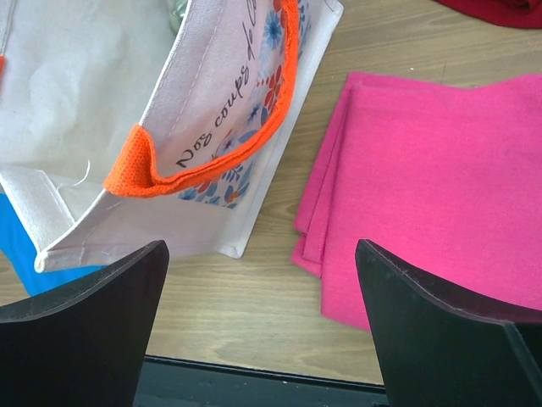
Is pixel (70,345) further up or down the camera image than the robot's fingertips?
Down
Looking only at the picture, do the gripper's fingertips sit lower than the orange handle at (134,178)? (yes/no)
Yes
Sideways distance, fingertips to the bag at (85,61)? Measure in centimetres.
left by 16.8
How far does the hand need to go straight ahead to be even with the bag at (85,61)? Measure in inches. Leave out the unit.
8.7
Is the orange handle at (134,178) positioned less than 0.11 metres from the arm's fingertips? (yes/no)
Yes
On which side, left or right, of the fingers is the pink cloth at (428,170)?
right
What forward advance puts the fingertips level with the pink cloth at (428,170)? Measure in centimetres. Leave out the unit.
15.8
